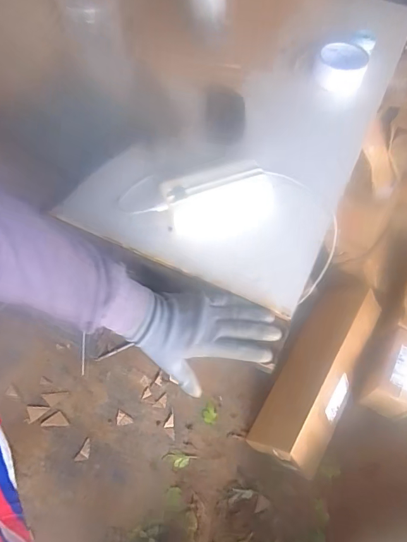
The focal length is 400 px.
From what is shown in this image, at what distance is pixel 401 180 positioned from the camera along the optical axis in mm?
1061

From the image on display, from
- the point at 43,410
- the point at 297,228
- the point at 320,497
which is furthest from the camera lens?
the point at 43,410

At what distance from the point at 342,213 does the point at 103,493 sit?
1.036 m

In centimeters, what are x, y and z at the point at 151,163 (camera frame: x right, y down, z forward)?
(-7.9, -16.3, 60.6)

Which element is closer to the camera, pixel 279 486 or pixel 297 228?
pixel 297 228

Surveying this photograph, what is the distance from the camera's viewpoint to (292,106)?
2.612 feet

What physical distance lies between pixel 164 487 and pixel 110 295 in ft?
2.843

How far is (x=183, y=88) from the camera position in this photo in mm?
793

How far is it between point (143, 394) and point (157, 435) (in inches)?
4.91

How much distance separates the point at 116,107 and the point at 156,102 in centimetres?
6.5

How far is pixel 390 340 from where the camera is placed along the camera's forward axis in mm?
1189

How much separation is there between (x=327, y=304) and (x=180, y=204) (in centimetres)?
94.0

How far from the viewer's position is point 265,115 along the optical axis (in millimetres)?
835

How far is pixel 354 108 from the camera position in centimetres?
76.5

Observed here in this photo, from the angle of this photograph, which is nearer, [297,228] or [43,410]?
[297,228]

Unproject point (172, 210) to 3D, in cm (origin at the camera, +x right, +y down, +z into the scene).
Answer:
(-4.3, -8.5, 55.4)

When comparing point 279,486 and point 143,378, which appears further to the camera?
point 143,378

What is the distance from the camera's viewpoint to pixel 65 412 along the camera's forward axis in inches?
46.58

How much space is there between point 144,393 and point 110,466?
0.214 m

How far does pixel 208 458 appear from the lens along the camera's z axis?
1098mm

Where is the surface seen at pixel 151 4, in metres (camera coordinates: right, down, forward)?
(-0.099, -0.512, 0.767)

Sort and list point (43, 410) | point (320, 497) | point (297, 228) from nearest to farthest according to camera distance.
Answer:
point (297, 228)
point (320, 497)
point (43, 410)

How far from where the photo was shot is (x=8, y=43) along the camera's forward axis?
1.904 feet
